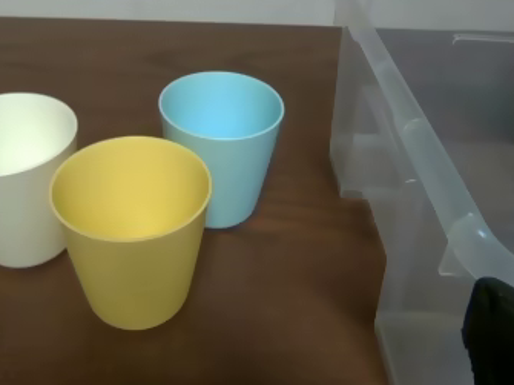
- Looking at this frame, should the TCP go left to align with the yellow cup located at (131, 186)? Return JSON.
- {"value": true}
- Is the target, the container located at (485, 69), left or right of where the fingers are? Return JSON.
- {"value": "right"}
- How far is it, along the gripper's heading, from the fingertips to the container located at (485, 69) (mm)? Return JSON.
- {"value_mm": 288}
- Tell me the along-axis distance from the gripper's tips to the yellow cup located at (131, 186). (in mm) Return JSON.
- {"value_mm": 166}
